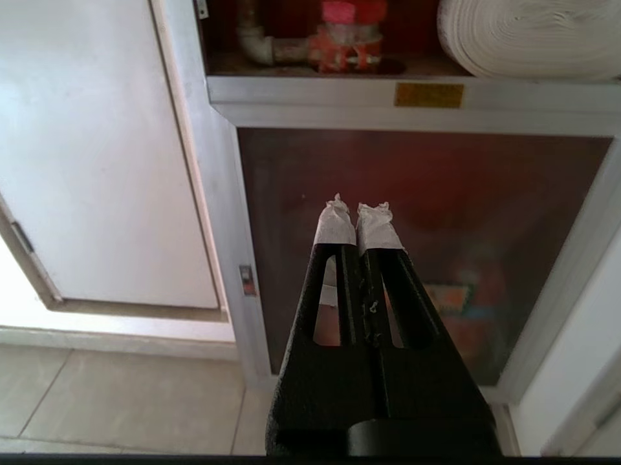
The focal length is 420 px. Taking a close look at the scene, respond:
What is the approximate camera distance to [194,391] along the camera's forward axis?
4.245 feet

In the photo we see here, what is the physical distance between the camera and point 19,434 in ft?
3.932

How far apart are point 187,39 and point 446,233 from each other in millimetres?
509

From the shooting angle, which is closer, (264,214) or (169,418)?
(264,214)

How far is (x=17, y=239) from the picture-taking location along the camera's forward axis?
1166mm

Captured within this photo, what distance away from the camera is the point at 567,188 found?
65.5 cm

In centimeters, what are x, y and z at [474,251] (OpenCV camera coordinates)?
(29.7, 3.5, 75.8)

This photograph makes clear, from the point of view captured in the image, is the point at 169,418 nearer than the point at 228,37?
No

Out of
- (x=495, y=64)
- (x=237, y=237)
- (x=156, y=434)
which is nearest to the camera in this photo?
(x=495, y=64)

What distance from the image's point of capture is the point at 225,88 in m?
0.611

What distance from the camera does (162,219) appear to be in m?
1.070

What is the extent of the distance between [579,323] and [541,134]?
1.374 feet

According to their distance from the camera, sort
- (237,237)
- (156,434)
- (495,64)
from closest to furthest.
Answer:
(495,64), (237,237), (156,434)

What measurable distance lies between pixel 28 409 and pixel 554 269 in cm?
144.4

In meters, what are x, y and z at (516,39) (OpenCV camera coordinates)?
(0.279, -0.262, 0.564)

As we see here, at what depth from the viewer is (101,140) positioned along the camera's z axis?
942 millimetres

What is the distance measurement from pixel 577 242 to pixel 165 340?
1.156 m

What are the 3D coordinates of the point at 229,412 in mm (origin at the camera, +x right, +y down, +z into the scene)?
(-235, 528, 1242)

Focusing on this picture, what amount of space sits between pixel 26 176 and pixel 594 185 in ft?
3.901

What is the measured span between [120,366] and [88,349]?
0.142 metres

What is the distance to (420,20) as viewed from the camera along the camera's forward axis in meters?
0.674

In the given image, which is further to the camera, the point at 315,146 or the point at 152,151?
the point at 152,151

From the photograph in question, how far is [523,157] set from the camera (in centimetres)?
63.1
